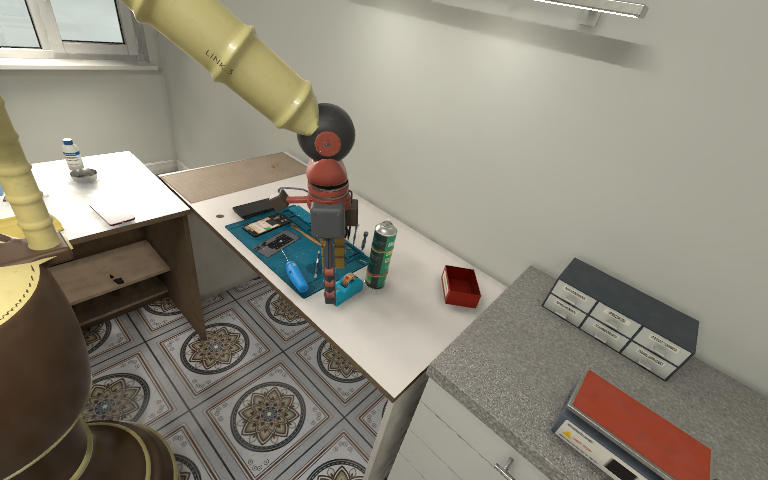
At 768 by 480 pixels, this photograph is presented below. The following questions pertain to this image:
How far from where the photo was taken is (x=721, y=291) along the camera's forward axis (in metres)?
0.858

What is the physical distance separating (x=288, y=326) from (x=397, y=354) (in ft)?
3.609

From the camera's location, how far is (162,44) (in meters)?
2.455

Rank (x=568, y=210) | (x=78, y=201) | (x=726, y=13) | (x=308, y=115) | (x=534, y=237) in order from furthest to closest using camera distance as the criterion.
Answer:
1. (x=78, y=201)
2. (x=534, y=237)
3. (x=568, y=210)
4. (x=726, y=13)
5. (x=308, y=115)

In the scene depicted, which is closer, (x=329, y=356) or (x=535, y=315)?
(x=535, y=315)

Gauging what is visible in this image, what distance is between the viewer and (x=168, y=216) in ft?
4.107

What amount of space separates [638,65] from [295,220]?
111.7 centimetres

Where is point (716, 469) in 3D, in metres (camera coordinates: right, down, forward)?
(0.644, 0.444, 0.684)

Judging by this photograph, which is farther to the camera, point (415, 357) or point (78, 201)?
point (78, 201)

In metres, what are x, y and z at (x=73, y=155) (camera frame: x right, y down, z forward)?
(-1.181, -0.321, 1.343)

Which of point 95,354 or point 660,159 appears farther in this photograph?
point 95,354

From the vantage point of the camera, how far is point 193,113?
8.149 feet

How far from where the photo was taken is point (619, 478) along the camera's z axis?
61.4cm

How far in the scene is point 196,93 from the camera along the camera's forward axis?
2.354 meters

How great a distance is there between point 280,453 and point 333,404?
28.2cm

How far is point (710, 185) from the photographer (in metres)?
0.809

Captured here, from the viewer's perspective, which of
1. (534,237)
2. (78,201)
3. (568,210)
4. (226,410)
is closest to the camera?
(568,210)

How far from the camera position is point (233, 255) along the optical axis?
1910 millimetres

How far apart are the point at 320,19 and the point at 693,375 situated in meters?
1.690

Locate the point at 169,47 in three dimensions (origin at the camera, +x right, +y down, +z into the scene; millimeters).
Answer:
(-1457, -1308, 2399)

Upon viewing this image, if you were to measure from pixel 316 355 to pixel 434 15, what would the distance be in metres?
1.513

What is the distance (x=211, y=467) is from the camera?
1287mm

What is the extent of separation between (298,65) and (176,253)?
99.1 centimetres
